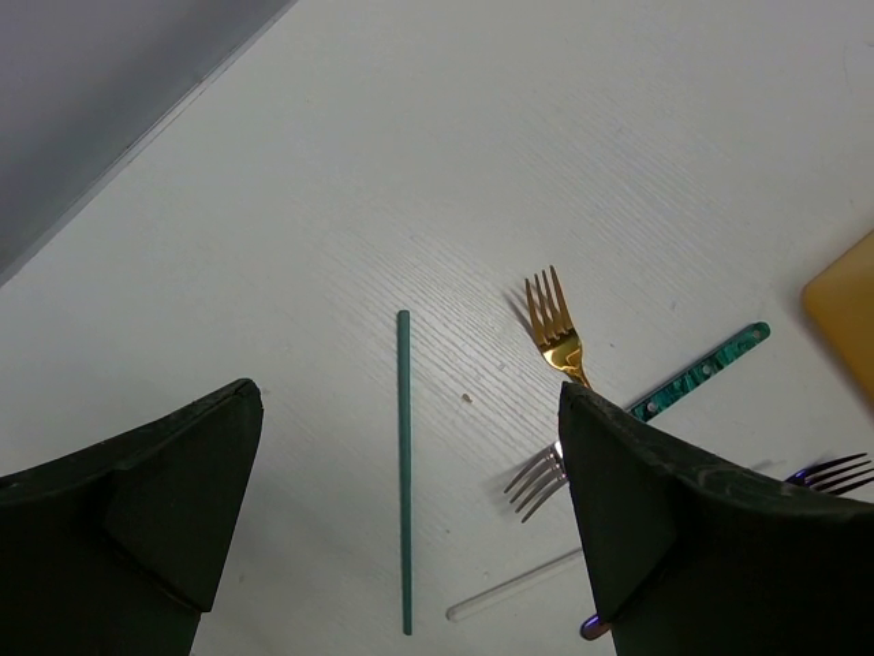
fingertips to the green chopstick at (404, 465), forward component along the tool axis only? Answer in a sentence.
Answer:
The fingertips would come level with the green chopstick at (404, 465) after a forward move of 59 millimetres.
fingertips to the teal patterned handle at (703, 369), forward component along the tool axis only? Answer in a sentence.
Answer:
The fingertips would come level with the teal patterned handle at (703, 369) after a forward move of 118 millimetres.
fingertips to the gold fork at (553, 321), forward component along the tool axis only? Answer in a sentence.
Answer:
The fingertips would come level with the gold fork at (553, 321) after a forward move of 140 millimetres.
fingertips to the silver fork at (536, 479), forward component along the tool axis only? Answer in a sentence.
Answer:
The fingertips would come level with the silver fork at (536, 479) after a forward move of 57 millimetres.
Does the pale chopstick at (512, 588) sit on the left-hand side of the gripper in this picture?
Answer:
No
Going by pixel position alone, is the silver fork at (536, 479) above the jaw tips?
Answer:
No.
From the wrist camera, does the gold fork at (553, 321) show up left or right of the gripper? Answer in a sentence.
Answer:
The side of the gripper that the gold fork at (553, 321) is on is the right.
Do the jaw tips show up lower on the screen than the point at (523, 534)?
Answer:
No.
